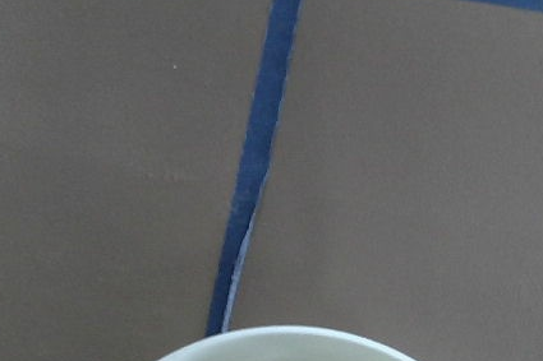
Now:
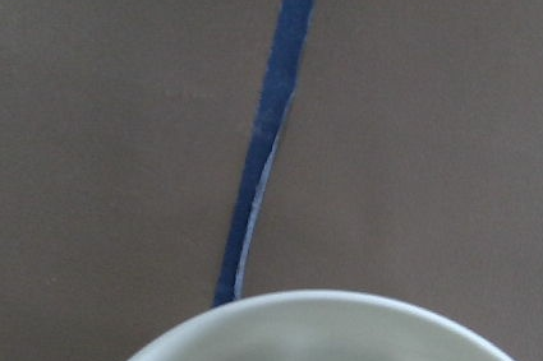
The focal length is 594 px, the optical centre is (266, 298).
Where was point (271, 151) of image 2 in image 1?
[248, 228]
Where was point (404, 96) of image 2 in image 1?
[368, 175]
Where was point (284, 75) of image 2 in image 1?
[258, 158]
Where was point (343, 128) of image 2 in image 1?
[313, 205]
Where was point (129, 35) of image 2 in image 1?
[113, 122]
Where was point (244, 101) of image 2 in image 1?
[222, 182]
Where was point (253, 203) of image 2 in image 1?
[233, 276]
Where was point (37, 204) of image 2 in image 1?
[28, 282]
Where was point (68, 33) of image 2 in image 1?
[55, 121]
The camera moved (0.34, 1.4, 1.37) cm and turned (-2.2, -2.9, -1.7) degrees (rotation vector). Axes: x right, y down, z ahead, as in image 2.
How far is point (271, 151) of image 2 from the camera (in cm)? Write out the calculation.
Same point in image 1: (248, 228)
Lens distortion: small
Without the rotation = (248, 228) rotated by (2.2, 2.9, 1.7) degrees = (280, 205)
Parallax in y = 205 - 151 = 54 px
Pixels from centre = 205 - 298 = -93 px
Depth = (focal length * move down - pixels from centre * move ahead) / parallax = (594 * 1.4 - (-93) * 1.37) / 54 = (831.6 - (-127.41)) / 54 = 959.01 / 54 = 17.8 cm
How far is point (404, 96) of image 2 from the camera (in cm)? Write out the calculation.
Same point in image 1: (368, 175)
Lens distortion: small
Without the rotation = (368, 175) rotated by (2.2, 2.9, 1.7) degrees = (404, 153)
Parallax in y = 153 - 96 = 57 px
Pixels from centre = 153 - 298 = -145 px
Depth = (focal length * move down - pixels from centre * move ahead) / parallax = (594 * 1.4 - (-145) * 1.37) / 57 = (831.6 - (-198.65)) / 57 = 1030.25 / 57 = 18.1 cm
